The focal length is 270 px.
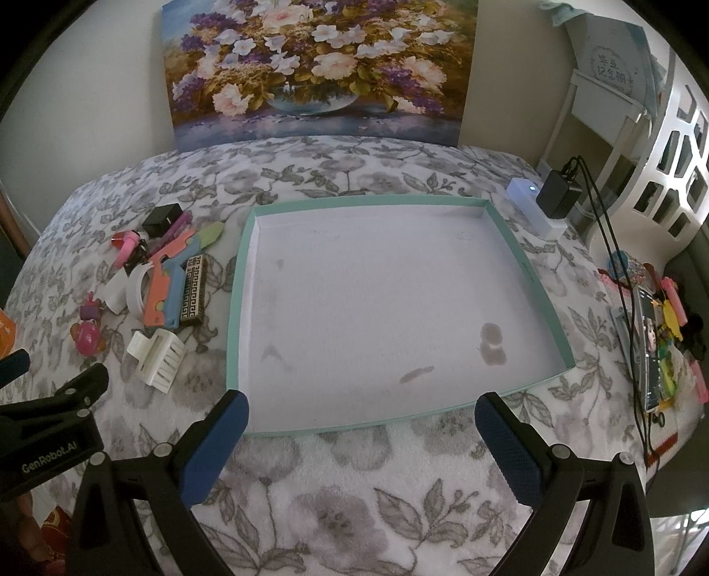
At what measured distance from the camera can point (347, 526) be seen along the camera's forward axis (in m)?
0.152

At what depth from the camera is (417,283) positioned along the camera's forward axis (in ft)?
0.845

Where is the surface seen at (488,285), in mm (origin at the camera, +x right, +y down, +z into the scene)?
(136, -28, 262)

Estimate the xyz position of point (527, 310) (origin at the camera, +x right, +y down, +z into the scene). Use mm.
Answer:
(177, -2, 248)

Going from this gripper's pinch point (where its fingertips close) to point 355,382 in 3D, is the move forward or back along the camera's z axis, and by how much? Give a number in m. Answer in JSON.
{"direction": "forward", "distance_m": 0.079}

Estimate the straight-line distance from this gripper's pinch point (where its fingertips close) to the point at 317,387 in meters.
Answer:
0.086

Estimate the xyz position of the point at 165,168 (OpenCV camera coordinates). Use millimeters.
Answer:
(-393, -292, 393)

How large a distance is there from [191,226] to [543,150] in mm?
736

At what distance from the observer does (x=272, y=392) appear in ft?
0.659

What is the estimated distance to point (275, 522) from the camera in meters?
0.149

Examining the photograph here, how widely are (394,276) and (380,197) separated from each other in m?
0.098

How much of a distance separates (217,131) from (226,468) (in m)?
0.568

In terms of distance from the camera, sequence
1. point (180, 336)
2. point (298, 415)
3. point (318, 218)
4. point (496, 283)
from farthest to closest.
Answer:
point (318, 218), point (496, 283), point (180, 336), point (298, 415)

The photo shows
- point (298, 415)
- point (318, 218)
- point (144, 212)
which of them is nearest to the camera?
point (298, 415)

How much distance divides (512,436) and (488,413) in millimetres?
18

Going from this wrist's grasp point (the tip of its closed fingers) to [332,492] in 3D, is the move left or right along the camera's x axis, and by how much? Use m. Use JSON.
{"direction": "left", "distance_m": 0.020}

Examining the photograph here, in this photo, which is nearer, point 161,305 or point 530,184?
point 161,305

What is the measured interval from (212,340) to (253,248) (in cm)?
10.7

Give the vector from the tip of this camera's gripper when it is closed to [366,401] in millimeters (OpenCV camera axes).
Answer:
(5, 32, 72)

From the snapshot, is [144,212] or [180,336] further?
[144,212]

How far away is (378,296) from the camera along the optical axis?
0.248m

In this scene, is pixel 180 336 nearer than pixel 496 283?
Yes

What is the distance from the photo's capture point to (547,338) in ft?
0.745

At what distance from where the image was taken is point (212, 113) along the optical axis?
0.371 m

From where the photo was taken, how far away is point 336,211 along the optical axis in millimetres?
291

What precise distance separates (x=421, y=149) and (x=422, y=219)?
216mm

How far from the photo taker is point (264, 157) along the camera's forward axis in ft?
1.259
